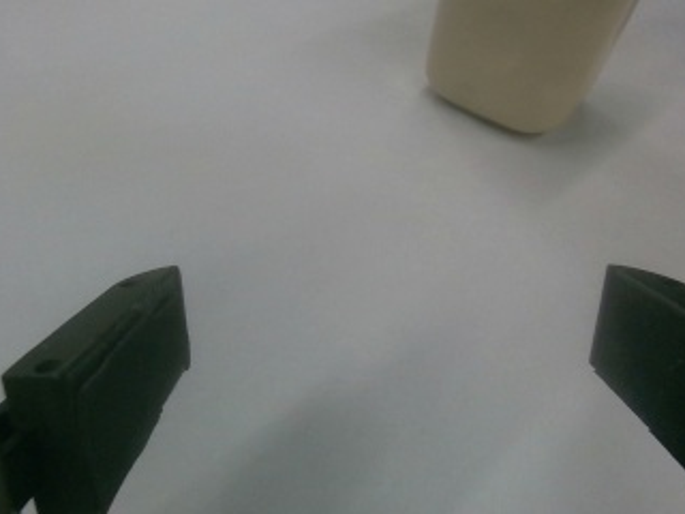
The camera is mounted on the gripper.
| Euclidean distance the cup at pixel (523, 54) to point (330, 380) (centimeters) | 16.9 |
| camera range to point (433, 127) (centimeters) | 24.5 |
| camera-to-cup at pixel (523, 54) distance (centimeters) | 21.1 |
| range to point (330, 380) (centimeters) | 15.2 |
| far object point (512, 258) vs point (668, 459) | point (512, 258) |
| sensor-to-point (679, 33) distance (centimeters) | 35.1 |
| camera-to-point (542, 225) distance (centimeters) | 20.4 |
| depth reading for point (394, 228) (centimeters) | 19.6 |
